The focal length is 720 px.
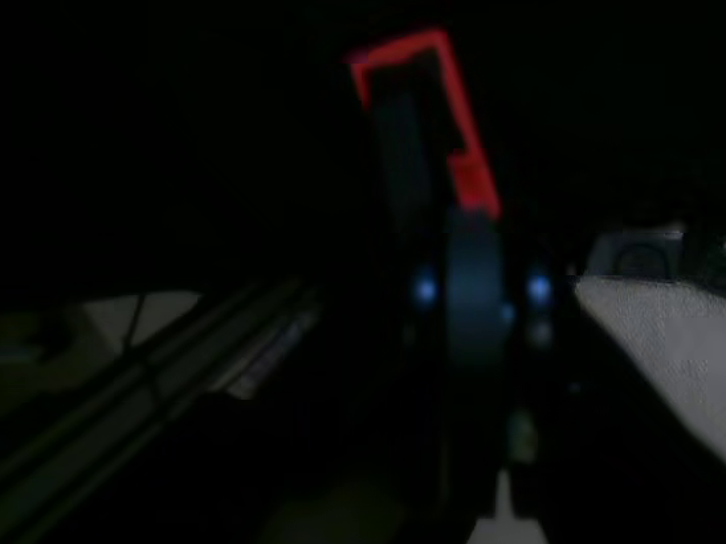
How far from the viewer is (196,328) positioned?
68.1 cm

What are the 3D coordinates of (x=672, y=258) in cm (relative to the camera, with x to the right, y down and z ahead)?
(40.2, -1.8, 88.8)

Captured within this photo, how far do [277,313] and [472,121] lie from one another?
2.013ft

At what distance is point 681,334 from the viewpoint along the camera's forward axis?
98.0 centimetres

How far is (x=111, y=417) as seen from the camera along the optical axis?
560mm

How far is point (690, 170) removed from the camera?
0.184 meters

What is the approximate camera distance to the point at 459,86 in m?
0.196

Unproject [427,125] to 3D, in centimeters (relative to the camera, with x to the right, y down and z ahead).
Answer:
(1.7, -3.7, 18.4)

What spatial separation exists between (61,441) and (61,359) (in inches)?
33.11

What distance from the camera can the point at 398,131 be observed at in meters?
0.181

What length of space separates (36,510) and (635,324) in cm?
79.9

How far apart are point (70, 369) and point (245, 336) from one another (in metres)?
0.691

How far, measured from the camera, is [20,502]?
0.476 m

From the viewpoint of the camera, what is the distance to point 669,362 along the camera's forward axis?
1001 millimetres

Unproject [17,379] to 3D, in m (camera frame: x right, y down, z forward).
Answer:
(-0.594, 0.189, 1.354)

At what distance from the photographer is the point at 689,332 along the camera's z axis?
975 mm

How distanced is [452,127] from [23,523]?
0.413m
